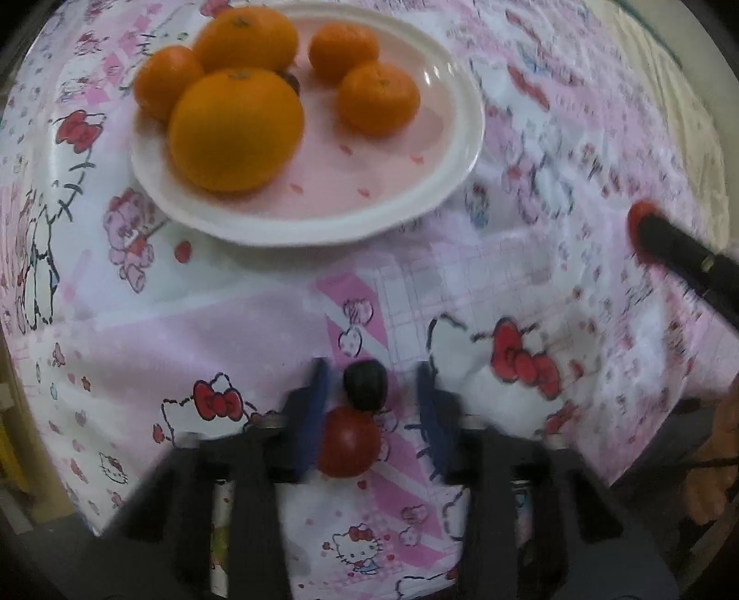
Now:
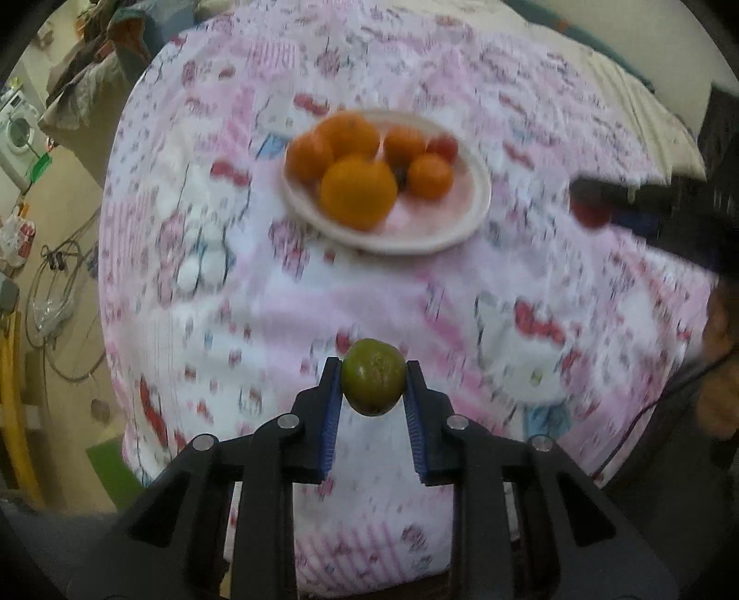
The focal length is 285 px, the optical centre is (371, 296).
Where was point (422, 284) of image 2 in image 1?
[337, 297]
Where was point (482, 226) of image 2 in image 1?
[461, 187]
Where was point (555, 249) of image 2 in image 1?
[568, 236]
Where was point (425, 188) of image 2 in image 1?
[364, 115]
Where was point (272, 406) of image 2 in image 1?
[135, 478]
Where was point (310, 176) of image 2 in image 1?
[160, 112]
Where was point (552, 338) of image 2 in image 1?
[542, 382]
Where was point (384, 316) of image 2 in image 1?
[265, 357]
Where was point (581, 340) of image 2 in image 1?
[580, 383]
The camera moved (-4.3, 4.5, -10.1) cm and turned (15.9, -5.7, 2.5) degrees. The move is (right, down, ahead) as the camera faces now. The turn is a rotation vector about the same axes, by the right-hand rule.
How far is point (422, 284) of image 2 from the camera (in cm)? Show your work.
In image 1: (337, 297)
Lens distortion: small
With the camera's turn undone = (337, 297) rotated by (-15.9, 5.7, -2.5) degrees = (367, 379)
Disparity in y = 379 - 284 = 95 px
Pixels from centre = 379 - 296 = 83 px
Depth = (focal length * move down - pixels from centre * move ahead) / disparity = (285 * 4.5 - 83 * (-10.1)) / 95 = (1282.5 - (-838.3)) / 95 = 2120.8 / 95 = 22.3 cm
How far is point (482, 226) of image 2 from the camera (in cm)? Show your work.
In image 1: (461, 187)
Lens distortion: too large to triangulate
Estimated depth ~ 25.0 cm
